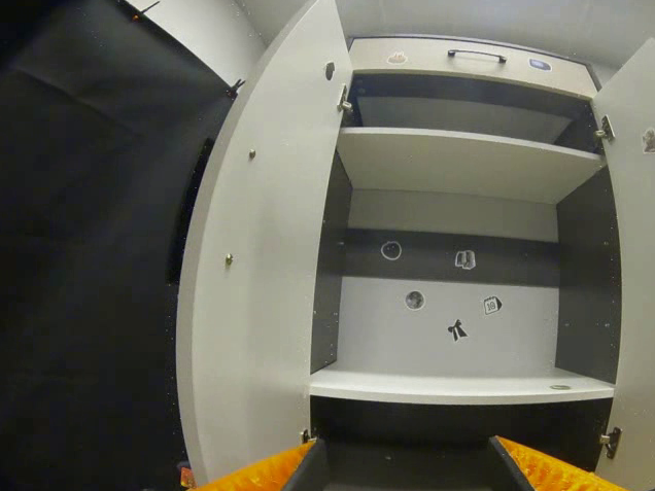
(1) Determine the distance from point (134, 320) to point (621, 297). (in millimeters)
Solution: 1074 mm
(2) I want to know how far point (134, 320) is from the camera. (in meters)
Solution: 0.78 m
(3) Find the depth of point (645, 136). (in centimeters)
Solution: 28 cm
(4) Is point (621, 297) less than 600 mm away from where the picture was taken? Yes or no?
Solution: yes
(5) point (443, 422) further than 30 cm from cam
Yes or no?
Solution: yes
